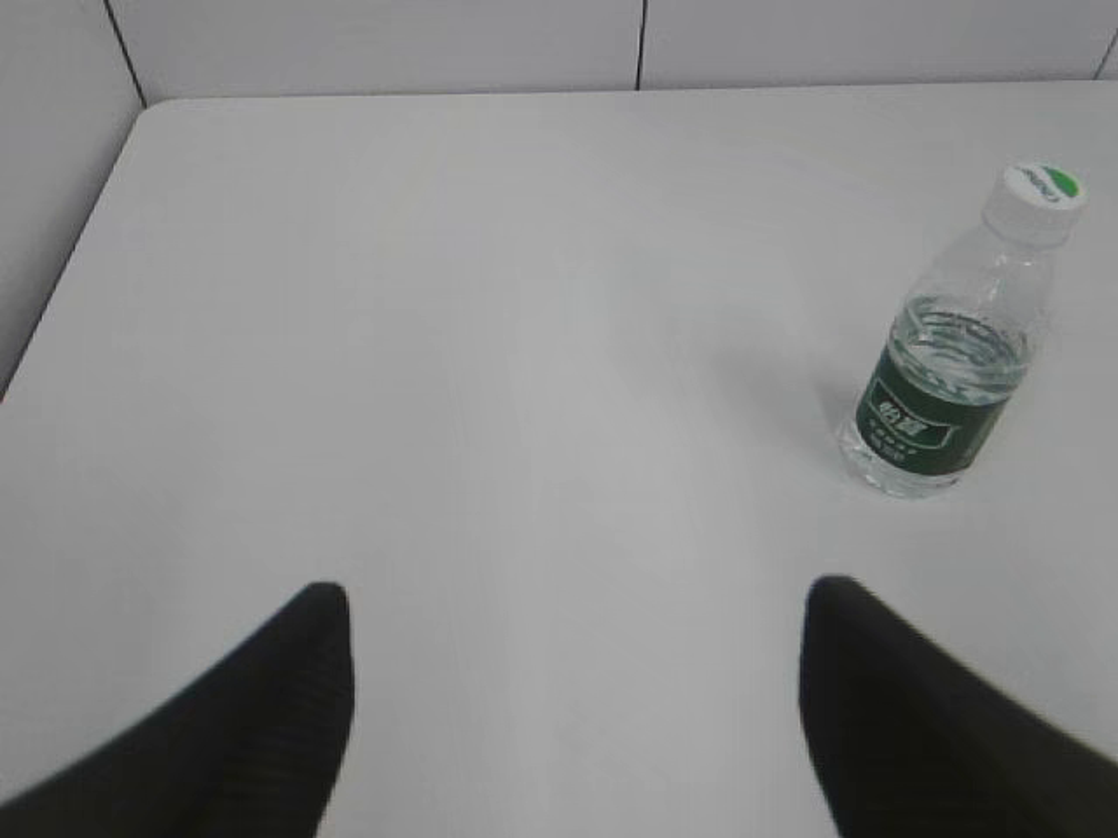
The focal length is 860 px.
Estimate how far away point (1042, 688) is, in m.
0.372
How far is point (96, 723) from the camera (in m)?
0.369
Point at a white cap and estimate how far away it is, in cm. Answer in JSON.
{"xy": [1035, 205], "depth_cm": 32.4}
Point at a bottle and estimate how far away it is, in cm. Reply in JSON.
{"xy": [972, 318], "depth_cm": 37.2}
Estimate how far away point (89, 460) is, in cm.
46.2
